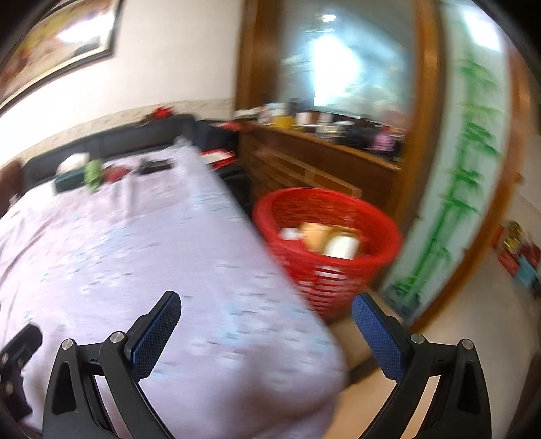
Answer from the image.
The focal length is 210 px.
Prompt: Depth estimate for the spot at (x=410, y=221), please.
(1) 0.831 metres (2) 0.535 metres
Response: (2)

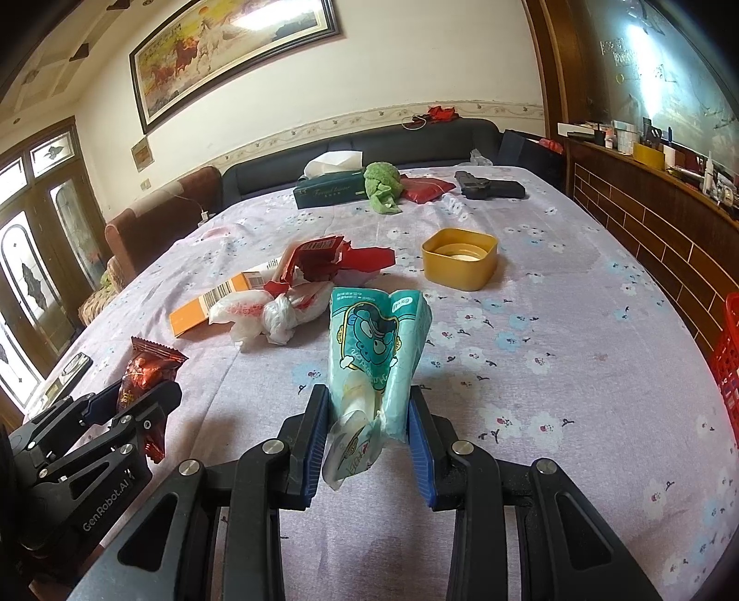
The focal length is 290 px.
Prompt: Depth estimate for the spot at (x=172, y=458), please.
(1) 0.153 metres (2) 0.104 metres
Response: (1)

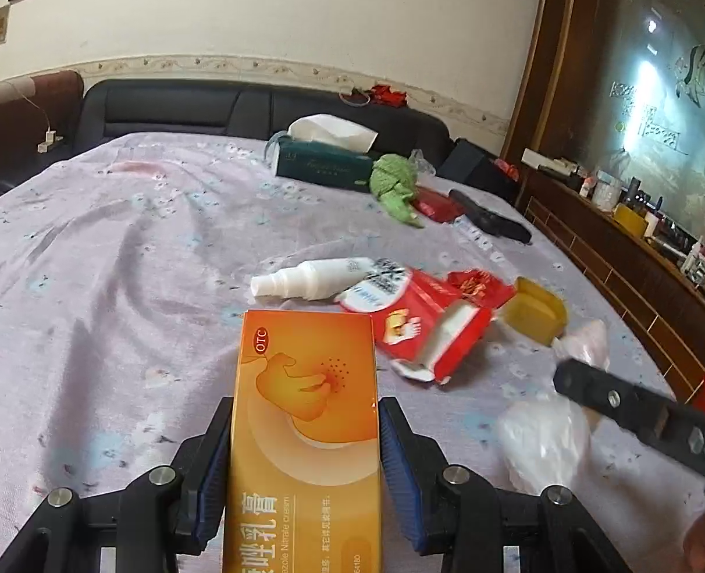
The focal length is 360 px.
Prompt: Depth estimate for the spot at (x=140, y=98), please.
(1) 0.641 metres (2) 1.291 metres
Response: (2)

